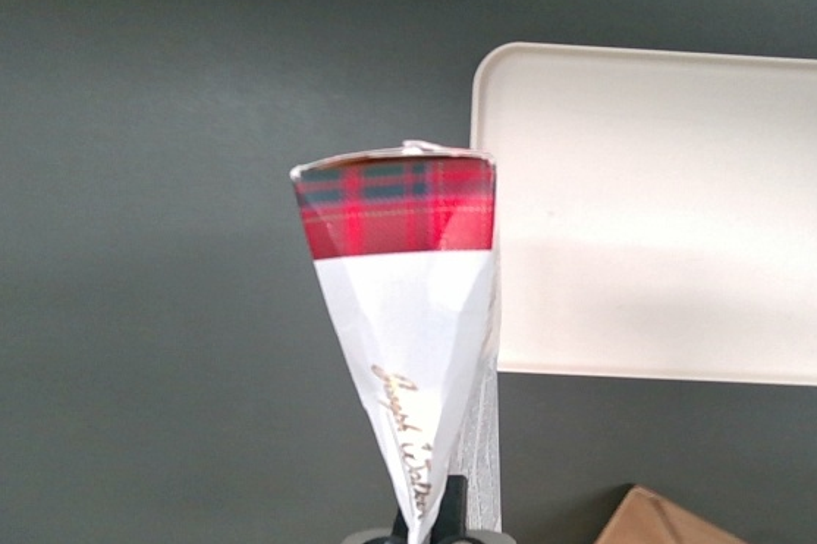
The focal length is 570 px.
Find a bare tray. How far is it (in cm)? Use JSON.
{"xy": [690, 207], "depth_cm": 47.0}
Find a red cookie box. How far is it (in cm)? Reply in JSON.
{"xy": [399, 274], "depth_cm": 12.9}
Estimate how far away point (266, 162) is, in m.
0.46
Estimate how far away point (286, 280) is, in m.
0.49
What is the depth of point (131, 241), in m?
0.48
